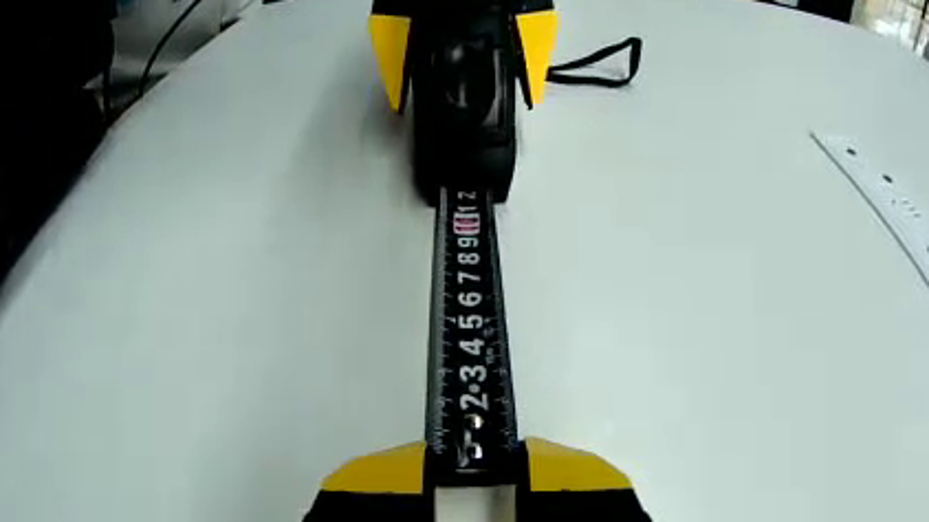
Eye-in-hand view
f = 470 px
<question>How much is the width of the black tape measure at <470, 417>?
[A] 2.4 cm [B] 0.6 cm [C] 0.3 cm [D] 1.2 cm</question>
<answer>[A]</answer>
